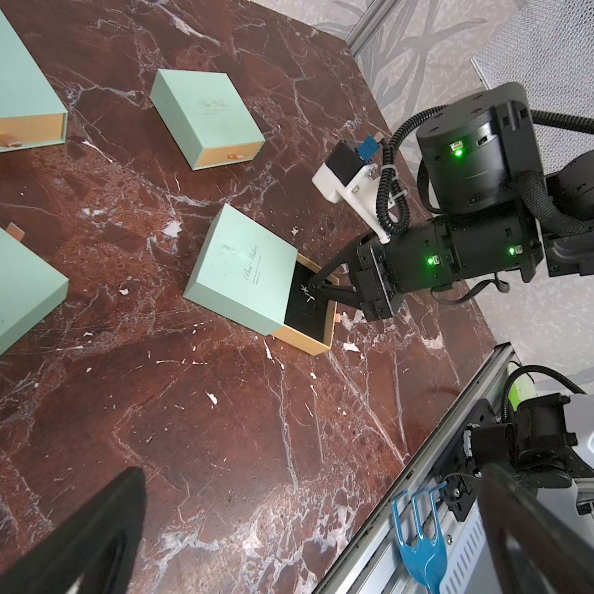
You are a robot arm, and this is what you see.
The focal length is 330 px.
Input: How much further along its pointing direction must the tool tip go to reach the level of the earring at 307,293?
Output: approx. 27.7 centimeters
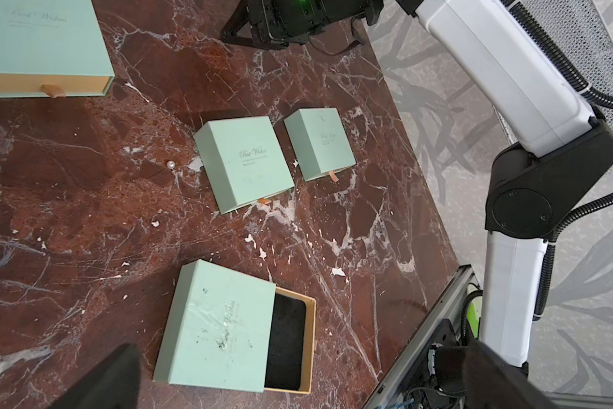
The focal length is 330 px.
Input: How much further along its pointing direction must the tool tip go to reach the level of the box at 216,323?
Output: approx. 13.8 centimeters
